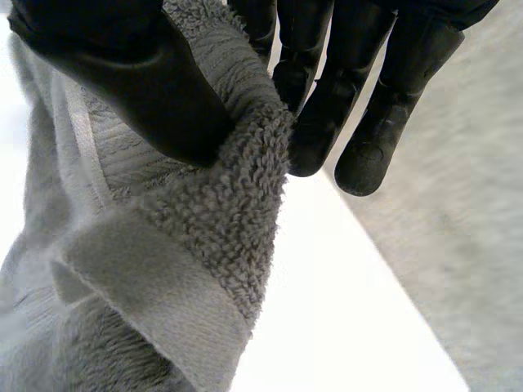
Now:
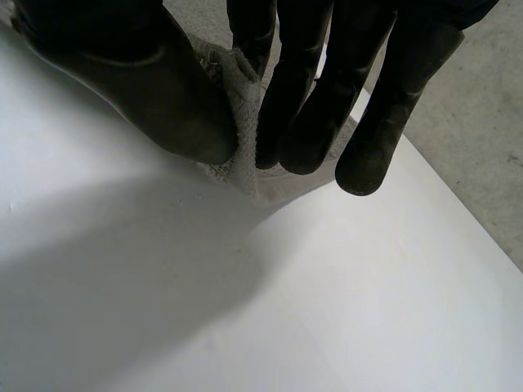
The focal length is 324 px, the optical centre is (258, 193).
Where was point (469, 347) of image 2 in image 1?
out of view
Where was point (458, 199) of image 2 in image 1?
[406, 296]
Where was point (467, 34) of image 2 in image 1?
[415, 161]
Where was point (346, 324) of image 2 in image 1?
out of view
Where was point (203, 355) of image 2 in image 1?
out of view
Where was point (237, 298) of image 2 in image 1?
out of view
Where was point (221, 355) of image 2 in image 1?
out of view
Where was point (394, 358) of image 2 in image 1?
out of view
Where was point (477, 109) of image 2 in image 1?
[423, 223]
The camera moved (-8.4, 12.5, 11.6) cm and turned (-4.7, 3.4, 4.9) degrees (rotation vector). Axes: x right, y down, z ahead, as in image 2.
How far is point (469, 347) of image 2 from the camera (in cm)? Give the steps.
Same point in image 1: out of view, so can't triangulate
Depth by eye ≈ 29.2 cm
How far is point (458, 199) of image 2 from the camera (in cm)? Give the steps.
Same point in image 1: (406, 296)
Lens distortion: small
Without the rotation = (406, 296) rotated by (4.7, -3.4, -4.9) degrees = (387, 254)
Parallax in x = 387 - 458 = -71 px
Pixels from centre = 387 - 258 = 129 px
Depth = (focal length * move right - pixels from centre * move ahead) / parallax = (324 * (-8.4) - 129 * 11.6) / (-71) = (-2721.6 - 1496.4) / (-71) = -4218 / (-71) = 59.4 cm
